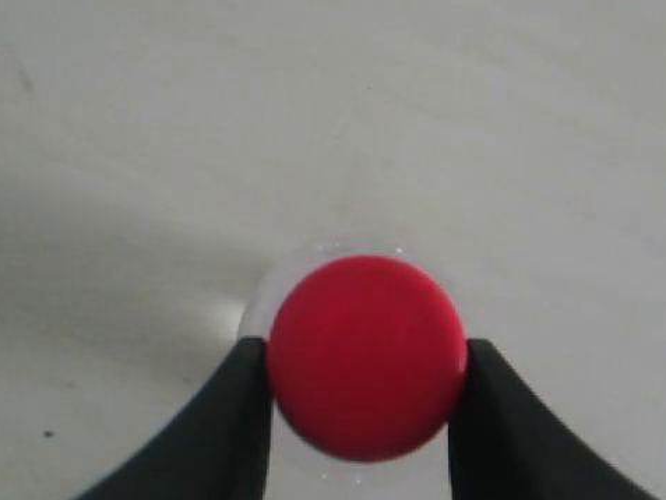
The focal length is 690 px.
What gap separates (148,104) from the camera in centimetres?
34.0

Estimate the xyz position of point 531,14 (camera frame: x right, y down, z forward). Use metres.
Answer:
(0.120, -0.142, 0.404)

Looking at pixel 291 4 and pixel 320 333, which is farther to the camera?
pixel 291 4

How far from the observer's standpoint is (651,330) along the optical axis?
1.217 feet

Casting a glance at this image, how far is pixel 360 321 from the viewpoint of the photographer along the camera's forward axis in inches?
4.29

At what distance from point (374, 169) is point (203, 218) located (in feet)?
0.300

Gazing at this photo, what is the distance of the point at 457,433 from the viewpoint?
0.366 feet

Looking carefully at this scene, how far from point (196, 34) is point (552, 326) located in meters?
0.239

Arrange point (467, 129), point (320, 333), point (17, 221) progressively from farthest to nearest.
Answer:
point (467, 129), point (17, 221), point (320, 333)

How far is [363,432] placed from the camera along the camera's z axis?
0.348ft

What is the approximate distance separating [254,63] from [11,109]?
0.381 ft

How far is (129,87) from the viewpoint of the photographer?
33.9cm

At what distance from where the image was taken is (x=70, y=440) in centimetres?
30.0

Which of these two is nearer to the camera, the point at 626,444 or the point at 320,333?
the point at 320,333

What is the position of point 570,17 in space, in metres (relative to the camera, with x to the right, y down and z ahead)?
(0.146, -0.143, 0.410)

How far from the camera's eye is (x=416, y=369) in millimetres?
107

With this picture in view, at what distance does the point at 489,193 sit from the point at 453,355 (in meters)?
0.275
